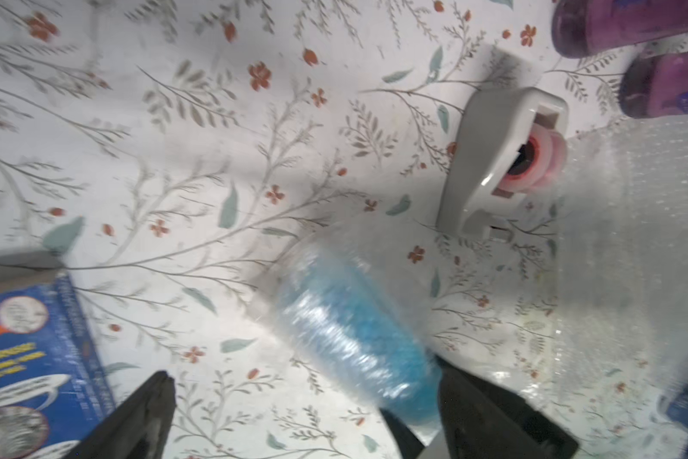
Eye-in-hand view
quick check: the bottle at (602,14) left or right of the tool tip
Reply in plain English.
Right, I think.

Need the vertical delta between the gripper's pointing axis and the bottle at (602,14) in tool coordinates. Reply in plain English.
The bottle at (602,14) is 120 millimetres up.

Teleop check — nudging the hand 300 millimetres forward, would it still be short of the bottle at (602,14)?
No

